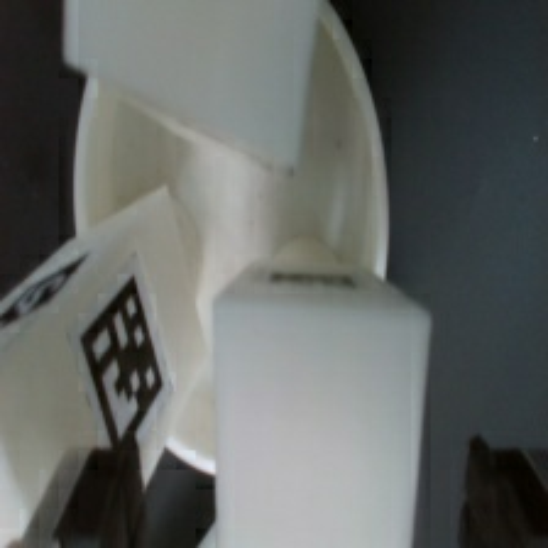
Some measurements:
Estimate depth: the point at <299, 199>. Measure in inches.
5.9 inches.
distance the seat disc near <221, 184> and the tagged leg near <99, 331>
Measure in inches.
2.6 inches.
What distance is the point at <368, 91> from the camera at? Measure in inches.
5.1 inches.
Need depth of the tagged leg near <99, 331> from the camera. Measure in inches.
3.7 inches.
